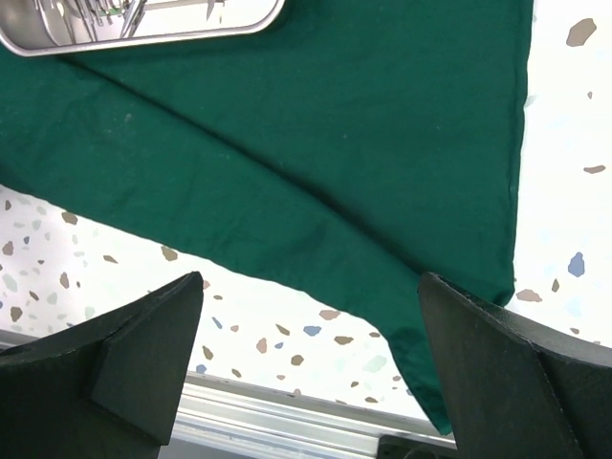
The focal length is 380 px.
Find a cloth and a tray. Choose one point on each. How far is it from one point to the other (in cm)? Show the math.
Cloth: pixel (347, 138), depth ≈ 30.5 cm
Tray: pixel (36, 28), depth ≈ 31.2 cm
Offset across the image ≈ 27.6 cm
Depth offset = 31.2 - 30.5 = 0.7 cm
Total distance = √(offset across the image² + depth offset²) = √(27.6² + 0.7²) = 27.6 cm
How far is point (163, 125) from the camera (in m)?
0.331
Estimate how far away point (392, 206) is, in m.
0.315
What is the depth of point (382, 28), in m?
0.273
